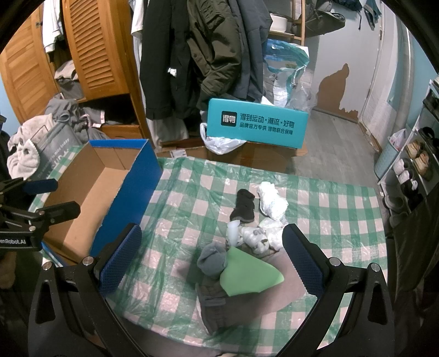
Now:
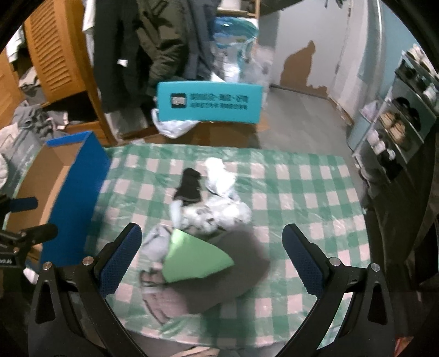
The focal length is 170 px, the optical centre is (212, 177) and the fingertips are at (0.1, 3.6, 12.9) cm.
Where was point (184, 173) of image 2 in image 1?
[238, 193]
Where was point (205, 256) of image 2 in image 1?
[260, 273]
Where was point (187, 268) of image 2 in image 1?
[244, 283]
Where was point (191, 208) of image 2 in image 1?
[247, 228]
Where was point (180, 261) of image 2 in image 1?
[239, 277]
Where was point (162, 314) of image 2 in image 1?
[216, 325]
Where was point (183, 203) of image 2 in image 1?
[239, 222]
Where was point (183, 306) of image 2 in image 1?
[234, 317]
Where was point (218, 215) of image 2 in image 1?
[272, 236]
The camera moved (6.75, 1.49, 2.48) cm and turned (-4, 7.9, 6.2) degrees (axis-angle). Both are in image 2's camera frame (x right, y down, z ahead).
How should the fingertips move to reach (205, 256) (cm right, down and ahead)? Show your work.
Match in image 1: (260, 273)
Lens distortion: too large to triangulate
Estimated depth ≈ 21.2 cm
Right of the camera ≈ -0.9 cm
Down from the camera ≈ 10.7 cm
Offset = (right, down, depth) - fingertips = (-0.9, 10.7, 21.2) - (0.1, 3.6, 12.9) = (-1.0, 7.1, 8.3) cm
Between the fingers? no
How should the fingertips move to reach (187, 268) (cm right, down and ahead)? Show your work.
Match in image 1: (244, 283)
Lens distortion: too large to triangulate
Estimated depth ≈ 19.7 cm
Right of the camera ≈ -3.2 cm
Down from the camera ≈ 11.8 cm
Offset = (right, down, depth) - fingertips = (-3.2, 11.8, 19.7) - (0.1, 3.6, 12.9) = (-3.3, 8.2, 6.8) cm
Between the fingers? no
